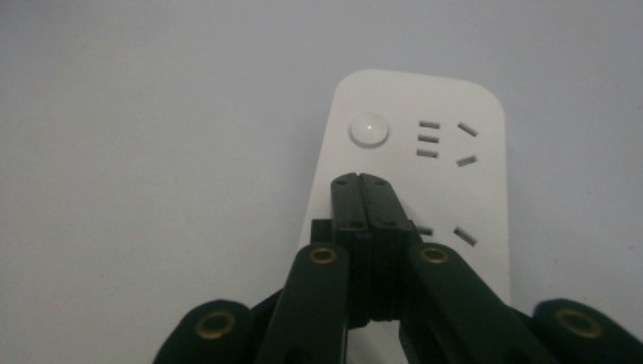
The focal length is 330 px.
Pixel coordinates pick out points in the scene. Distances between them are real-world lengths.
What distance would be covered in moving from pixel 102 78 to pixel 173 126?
57 mm

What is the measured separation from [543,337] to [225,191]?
0.130 m

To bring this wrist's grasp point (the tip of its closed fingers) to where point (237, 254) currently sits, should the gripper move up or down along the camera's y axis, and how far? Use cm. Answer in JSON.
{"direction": "down", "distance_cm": 2.4}

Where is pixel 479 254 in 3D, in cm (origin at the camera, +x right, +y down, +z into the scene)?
(5.2, 2.4, 10.9)

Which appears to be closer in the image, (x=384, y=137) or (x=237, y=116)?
(x=384, y=137)

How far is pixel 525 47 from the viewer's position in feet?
0.611

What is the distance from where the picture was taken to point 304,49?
18.9 cm

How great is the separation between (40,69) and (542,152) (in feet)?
0.895

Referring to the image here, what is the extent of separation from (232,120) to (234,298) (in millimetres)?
87

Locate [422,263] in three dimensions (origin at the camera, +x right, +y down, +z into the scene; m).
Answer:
(0.021, 0.017, 0.068)

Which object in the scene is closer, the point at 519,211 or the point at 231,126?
the point at 519,211

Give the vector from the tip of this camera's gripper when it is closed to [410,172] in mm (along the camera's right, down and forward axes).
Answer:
(24, -10, 9)

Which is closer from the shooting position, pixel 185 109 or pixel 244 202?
pixel 244 202

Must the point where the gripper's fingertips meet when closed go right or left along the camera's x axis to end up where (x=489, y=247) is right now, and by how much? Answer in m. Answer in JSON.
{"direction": "right", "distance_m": 0.047}

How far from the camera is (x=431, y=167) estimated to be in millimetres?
123

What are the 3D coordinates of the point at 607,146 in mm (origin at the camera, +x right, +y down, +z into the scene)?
(138, -17, 158)

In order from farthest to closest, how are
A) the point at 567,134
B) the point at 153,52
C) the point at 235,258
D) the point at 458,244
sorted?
the point at 153,52, the point at 567,134, the point at 235,258, the point at 458,244

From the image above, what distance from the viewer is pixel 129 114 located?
17.2 centimetres

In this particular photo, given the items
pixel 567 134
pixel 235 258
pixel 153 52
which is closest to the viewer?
pixel 235 258

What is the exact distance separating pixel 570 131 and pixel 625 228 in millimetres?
50

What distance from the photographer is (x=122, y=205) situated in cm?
15.1

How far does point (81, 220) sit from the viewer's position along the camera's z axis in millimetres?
148

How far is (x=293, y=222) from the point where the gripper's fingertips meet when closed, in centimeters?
4.1

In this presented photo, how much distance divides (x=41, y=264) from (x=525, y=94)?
243mm

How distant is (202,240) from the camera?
0.470 feet

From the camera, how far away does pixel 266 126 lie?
0.167 meters

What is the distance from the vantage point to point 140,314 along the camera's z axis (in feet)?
0.428
